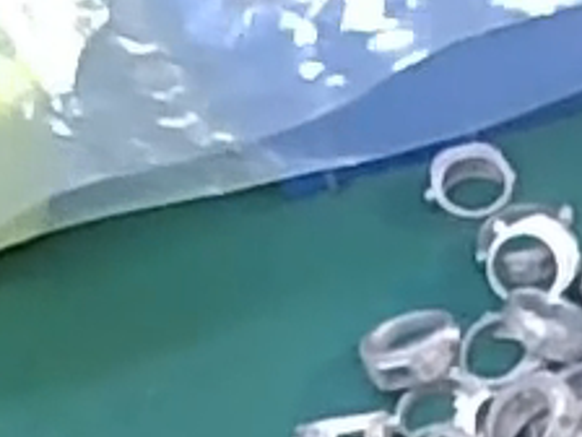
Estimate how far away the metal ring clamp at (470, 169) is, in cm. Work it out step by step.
Edges: (427, 179), (516, 179)
True span ≈ 2.7 cm
Span in pixels = 516 - 427 = 89 px
Focal length ≈ 1480 px
Distance = focal length × true span / span in pixels = 1480 × 2.7 / 89 = 44.9 cm
